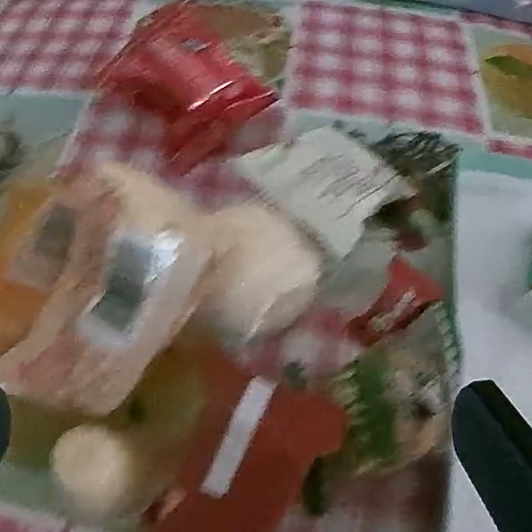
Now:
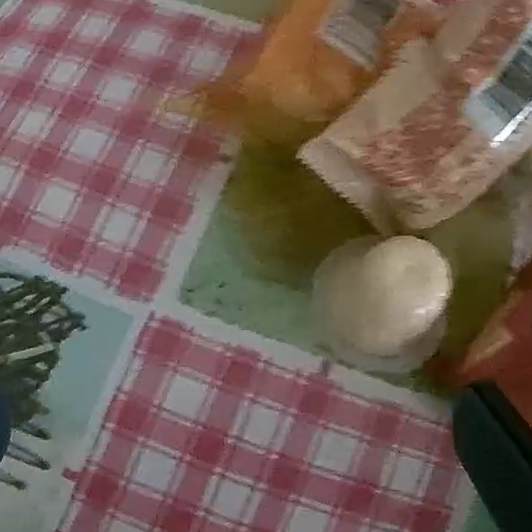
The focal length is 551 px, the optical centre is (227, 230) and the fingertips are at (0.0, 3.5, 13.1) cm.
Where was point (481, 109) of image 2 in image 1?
[93, 323]
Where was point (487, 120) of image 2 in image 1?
[101, 332]
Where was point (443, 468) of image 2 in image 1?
out of view
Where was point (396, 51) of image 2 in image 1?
[59, 276]
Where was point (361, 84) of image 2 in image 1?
[38, 309]
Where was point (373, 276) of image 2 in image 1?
[52, 463]
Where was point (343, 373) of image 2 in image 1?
[81, 530]
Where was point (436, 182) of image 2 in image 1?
[75, 386]
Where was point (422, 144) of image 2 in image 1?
[60, 360]
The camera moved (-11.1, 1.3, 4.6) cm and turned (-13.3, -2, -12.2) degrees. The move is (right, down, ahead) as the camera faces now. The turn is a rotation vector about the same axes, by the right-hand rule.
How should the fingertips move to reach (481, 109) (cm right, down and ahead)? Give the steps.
Same point in image 1: (93, 323)
Lens distortion: too large to triangulate
Estimated depth ~ 13.8 cm
Right of the camera ~ 7.0 cm
Down from the camera ~ -3.3 cm
Offset = (right, down, depth) - fingertips = (7.0, -3.3, 13.8) - (0.0, 3.5, 13.1) = (7.0, -6.8, 0.7) cm
Between the fingers? no
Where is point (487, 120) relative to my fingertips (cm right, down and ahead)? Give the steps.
Same point in image 1: (101, 332)
Lens distortion: too large to triangulate
Estimated depth ~ 13.8 cm
Right of the camera ~ 7.2 cm
Down from the camera ~ -3.0 cm
Offset = (right, down, depth) - fingertips = (7.2, -3.0, 13.8) - (0.0, 3.5, 13.1) = (7.2, -6.5, 0.7) cm
Between the fingers? no
